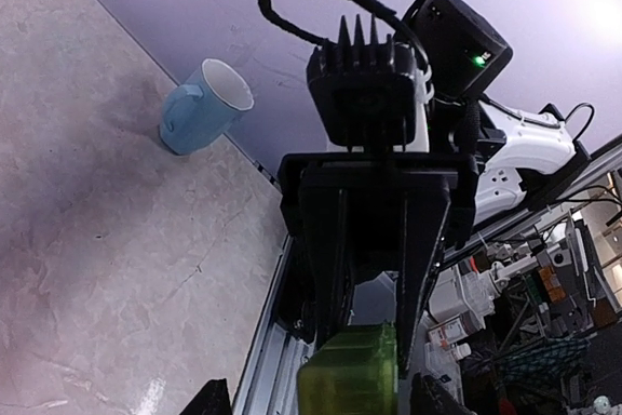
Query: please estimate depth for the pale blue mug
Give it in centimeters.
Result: The scene depth at the pale blue mug is 40.7 cm.
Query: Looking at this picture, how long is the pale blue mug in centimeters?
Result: In the real world, the longest dimension of the pale blue mug is about 12.7 cm.
